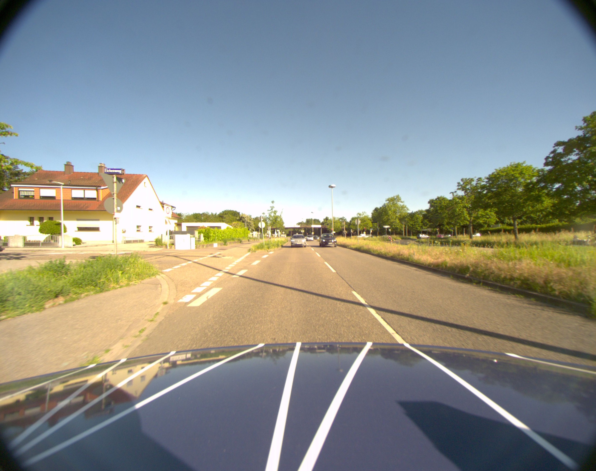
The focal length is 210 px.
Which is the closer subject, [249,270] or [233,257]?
[249,270]

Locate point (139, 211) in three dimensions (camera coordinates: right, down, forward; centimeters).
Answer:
(-1733, -291, 2276)

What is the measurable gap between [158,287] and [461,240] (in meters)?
34.1

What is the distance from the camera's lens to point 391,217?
2469 inches

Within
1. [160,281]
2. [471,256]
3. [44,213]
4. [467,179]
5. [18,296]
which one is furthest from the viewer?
[467,179]

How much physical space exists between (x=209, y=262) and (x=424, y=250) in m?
12.5

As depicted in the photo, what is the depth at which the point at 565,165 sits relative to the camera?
18.7 metres

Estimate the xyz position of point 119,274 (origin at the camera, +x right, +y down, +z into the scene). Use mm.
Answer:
(-5264, 1057, 6133)

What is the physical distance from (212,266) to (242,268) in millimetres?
1461

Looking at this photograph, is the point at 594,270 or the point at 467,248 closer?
the point at 594,270

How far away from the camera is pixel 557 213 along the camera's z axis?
2248 centimetres

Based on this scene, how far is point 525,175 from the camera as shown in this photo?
25.3 meters

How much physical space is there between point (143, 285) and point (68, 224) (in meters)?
21.2

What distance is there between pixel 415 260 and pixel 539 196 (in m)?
23.5

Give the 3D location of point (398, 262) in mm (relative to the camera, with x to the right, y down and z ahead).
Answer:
(5208, 1305, 10998)

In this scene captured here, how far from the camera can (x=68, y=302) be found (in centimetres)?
455

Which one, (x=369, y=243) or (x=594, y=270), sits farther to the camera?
(x=369, y=243)

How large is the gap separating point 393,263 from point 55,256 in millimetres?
18688

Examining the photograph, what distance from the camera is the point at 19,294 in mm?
4038

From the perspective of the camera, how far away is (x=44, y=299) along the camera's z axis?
4.13 m

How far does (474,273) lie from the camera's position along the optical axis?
6.71 metres

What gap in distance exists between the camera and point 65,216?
63.6 ft

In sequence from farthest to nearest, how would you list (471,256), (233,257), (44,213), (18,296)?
(44,213) → (233,257) → (471,256) → (18,296)
